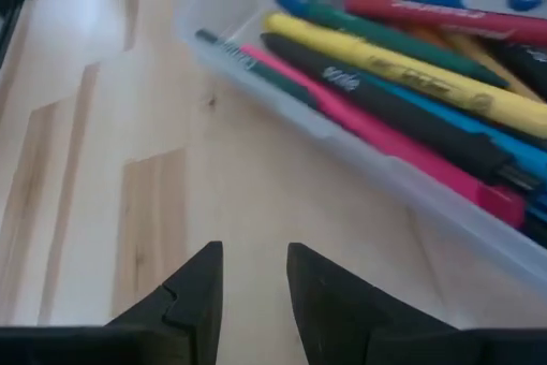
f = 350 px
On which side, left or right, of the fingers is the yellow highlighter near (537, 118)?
Going by the photo, right.
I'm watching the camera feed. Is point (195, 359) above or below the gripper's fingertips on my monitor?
In the frame, point (195, 359) is below the gripper's fingertips.
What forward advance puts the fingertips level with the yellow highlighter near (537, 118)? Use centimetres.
0.7 centimetres or so.
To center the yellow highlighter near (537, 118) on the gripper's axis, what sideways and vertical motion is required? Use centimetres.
You'd move 8.1 centimetres to the right and 4.1 centimetres up.
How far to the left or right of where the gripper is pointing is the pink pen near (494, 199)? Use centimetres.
Maybe 6.2 centimetres to the right.
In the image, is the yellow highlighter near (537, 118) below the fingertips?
No.
